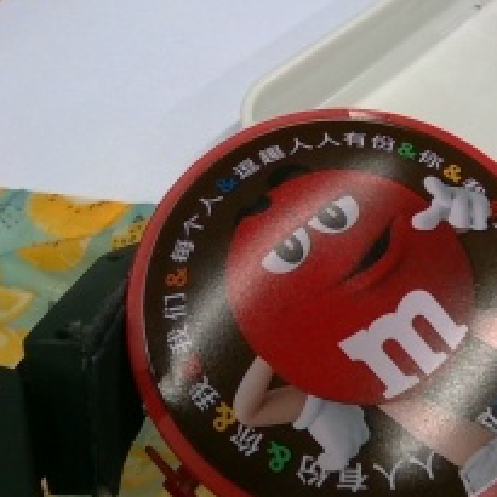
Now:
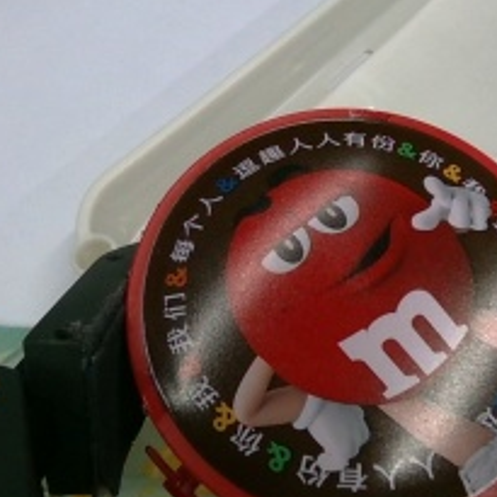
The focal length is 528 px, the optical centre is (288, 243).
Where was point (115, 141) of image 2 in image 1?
[248, 70]
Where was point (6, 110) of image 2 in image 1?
[151, 40]
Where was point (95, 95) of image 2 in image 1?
[229, 32]
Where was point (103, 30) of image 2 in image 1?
out of view
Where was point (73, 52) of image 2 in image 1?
out of view
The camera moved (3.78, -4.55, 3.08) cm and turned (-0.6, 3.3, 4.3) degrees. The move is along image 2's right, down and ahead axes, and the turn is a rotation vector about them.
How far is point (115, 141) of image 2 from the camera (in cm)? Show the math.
Same point in image 1: (248, 70)
Lens distortion: small
Without the rotation = (248, 70) rotated by (0.6, -3.3, -4.3) degrees = (204, 67)
Shift in x = 204 - 115 = 89 px
Pixels from centre = 204 - 288 = -84 px
Depth = (focal length * move right - pixels from centre * move ahead) / shift = (528 * 3.78 - (-84) * 3.08) / 89 = (1995.84 - (-258.72)) / 89 = 2254.56 / 89 = 25.3 cm
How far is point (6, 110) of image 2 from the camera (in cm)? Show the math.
Same point in image 1: (151, 40)
Lens distortion: small
Without the rotation = (151, 40) rotated by (0.6, -3.3, -4.3) degrees = (102, 42)
Shift in x = 102 - 6 = 96 px
Pixels from centre = 102 - 288 = -186 px
Depth = (focal length * move right - pixels from centre * move ahead) / shift = (528 * 3.78 - (-186) * 3.08) / 96 = (1995.84 - (-572.88)) / 96 = 2568.72 / 96 = 26.8 cm
